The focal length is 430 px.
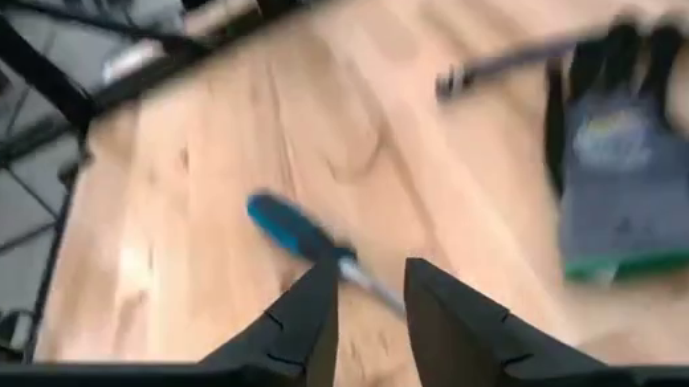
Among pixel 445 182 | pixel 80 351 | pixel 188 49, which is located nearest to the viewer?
pixel 445 182

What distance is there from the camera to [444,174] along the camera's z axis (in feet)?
1.217

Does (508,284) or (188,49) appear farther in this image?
(188,49)

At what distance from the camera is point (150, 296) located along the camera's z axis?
1.335 ft

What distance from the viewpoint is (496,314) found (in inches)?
2.87

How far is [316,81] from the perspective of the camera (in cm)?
52.8

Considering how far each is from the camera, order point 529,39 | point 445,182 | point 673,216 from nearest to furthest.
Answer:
point 673,216
point 445,182
point 529,39

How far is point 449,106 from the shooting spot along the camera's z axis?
418mm

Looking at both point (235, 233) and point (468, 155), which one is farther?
point (235, 233)

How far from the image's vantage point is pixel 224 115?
555 millimetres

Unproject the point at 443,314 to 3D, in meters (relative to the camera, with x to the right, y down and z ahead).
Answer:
(0.018, 0.022, 0.079)

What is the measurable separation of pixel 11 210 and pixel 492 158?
2742 millimetres

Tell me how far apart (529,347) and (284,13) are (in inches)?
26.29

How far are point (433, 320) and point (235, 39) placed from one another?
0.654m

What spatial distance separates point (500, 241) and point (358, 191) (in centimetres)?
13.3

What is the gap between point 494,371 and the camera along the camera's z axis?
60mm

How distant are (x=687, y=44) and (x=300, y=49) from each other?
41.5 cm

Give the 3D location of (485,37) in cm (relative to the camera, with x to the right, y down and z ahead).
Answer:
(14.9, -16.4, 46.2)

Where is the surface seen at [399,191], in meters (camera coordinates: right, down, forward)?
(0.048, -0.002, 0.376)

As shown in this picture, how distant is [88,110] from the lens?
675mm

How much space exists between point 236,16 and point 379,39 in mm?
279

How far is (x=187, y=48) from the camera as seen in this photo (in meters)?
0.646

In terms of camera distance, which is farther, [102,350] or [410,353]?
[102,350]
